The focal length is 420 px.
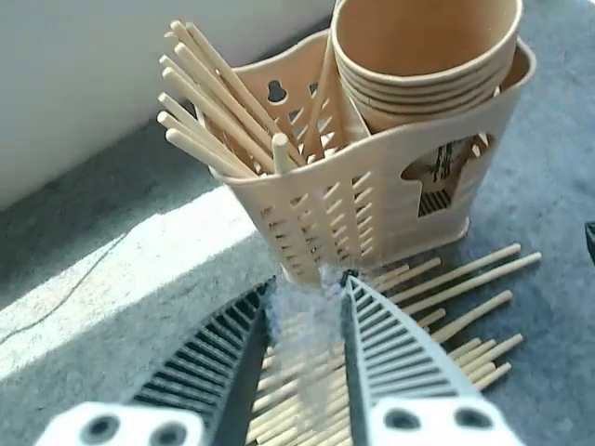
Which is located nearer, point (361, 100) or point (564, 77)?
point (361, 100)

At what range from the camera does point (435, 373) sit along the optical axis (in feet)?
0.290

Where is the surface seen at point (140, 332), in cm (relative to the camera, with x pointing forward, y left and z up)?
(33.1, 12.3, -8.6)

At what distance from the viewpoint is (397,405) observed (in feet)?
0.250

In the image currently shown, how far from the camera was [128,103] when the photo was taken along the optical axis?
41.4 centimetres

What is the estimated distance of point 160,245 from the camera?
14.44 inches

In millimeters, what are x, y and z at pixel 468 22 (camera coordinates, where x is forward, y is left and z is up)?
(199, -81, 95)

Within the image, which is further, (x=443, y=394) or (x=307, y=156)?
(x=307, y=156)

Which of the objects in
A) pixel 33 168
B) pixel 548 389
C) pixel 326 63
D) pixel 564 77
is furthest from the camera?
pixel 33 168

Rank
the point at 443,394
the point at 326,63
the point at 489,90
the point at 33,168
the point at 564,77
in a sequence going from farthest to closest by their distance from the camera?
1. the point at 33,168
2. the point at 564,77
3. the point at 326,63
4. the point at 489,90
5. the point at 443,394

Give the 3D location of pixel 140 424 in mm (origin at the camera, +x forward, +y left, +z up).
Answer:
(73, 27, -35)

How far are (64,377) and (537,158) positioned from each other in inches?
15.95

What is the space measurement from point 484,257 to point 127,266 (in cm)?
28.7

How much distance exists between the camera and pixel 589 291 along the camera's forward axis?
0.894 feet

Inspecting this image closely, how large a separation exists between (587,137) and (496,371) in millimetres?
198

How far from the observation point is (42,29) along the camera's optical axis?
326mm

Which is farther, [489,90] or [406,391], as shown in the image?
[489,90]

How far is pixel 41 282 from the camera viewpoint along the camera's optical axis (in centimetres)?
37.6

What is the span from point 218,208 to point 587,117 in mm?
311

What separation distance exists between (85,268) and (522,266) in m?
0.352

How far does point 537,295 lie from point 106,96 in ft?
1.299

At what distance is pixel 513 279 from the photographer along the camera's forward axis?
0.287m

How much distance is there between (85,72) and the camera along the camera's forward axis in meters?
0.369
